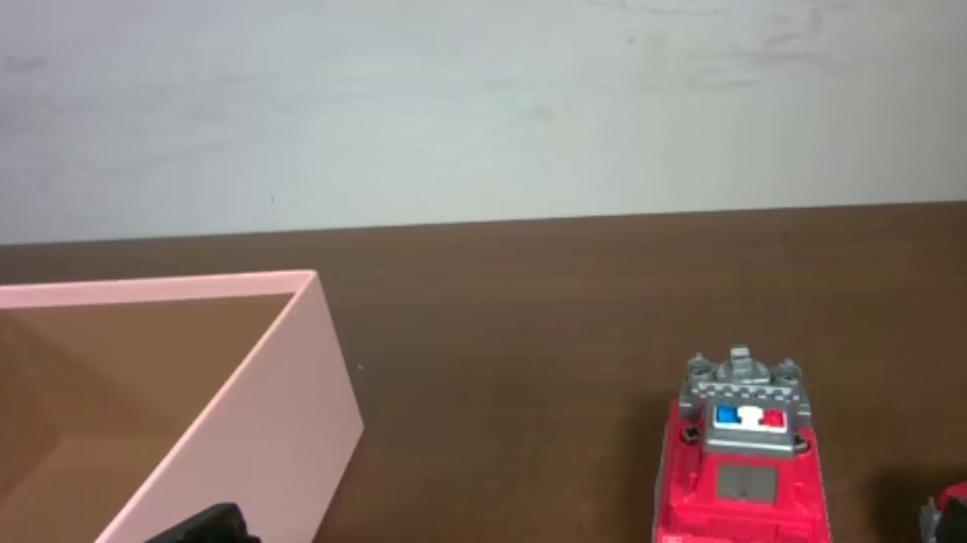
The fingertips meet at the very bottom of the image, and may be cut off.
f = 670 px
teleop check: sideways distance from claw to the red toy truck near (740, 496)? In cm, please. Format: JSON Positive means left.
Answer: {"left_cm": -6.0}
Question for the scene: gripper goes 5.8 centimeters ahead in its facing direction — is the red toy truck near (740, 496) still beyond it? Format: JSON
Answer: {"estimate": true}
